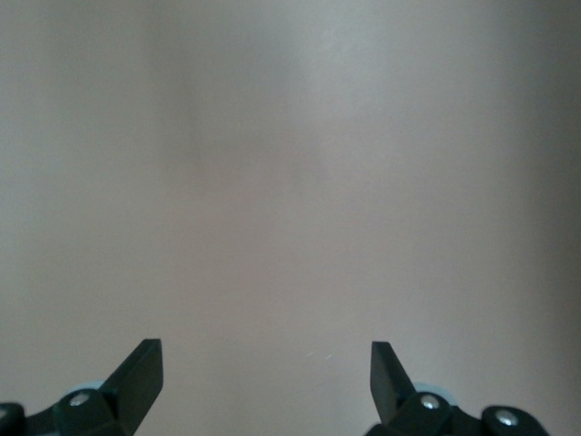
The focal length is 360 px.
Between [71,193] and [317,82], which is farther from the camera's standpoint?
[71,193]

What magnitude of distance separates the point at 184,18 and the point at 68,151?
202mm

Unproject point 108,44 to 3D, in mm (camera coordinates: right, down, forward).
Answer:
(-208, -199, 406)

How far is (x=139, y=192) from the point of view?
0.40 m

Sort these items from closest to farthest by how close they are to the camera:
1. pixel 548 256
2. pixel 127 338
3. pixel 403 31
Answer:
pixel 548 256
pixel 403 31
pixel 127 338

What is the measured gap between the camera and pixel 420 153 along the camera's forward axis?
1.180 feet

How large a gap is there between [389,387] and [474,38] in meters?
0.37

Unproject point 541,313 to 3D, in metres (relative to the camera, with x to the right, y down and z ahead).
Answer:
(0.245, 0.093, 0.341)

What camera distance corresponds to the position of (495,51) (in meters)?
0.35

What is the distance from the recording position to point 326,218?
0.37m

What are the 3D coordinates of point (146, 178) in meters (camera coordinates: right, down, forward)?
(-0.161, -0.044, 0.397)

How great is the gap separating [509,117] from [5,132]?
0.56 meters

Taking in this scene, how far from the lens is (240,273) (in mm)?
380

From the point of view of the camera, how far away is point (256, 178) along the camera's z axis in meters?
0.38

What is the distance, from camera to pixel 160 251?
0.39m

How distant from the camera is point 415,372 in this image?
0.35 meters

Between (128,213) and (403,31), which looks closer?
(403,31)

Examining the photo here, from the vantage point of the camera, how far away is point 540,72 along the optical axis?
1.139 feet

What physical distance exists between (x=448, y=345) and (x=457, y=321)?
2.6 centimetres

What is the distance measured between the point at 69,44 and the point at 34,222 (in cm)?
21.2

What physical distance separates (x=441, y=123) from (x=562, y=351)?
9.86 inches

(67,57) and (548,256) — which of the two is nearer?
(548,256)

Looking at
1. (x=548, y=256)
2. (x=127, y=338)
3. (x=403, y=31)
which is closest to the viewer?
(x=548, y=256)
